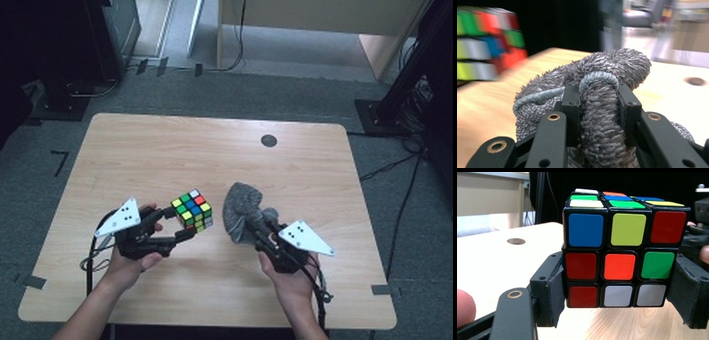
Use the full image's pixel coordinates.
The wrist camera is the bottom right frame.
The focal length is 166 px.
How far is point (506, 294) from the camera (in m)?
0.069
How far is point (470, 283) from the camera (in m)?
0.282
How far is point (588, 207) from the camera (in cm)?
7.4
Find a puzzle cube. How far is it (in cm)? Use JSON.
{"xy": [621, 249], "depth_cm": 8.2}
